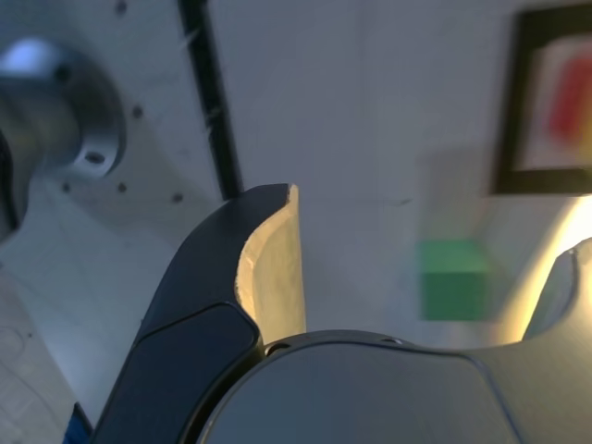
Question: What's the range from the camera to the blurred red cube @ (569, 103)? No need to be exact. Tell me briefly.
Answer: 201 mm from the camera.

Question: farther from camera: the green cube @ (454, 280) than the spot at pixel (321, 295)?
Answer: Nope

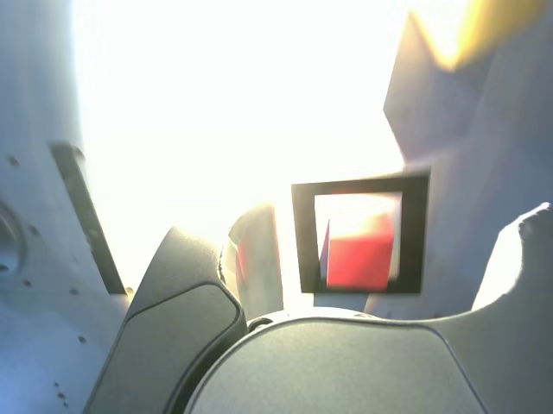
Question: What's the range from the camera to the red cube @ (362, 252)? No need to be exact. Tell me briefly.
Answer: 225 mm from the camera.

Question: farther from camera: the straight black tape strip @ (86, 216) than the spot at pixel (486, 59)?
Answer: Yep

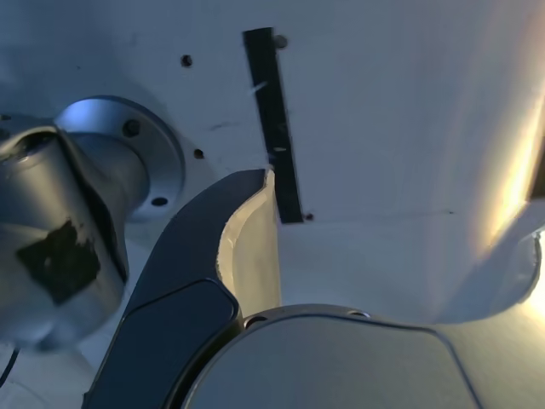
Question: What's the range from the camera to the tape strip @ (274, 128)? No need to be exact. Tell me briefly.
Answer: 243 mm from the camera.

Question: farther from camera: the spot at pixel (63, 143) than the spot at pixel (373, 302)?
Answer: Nope

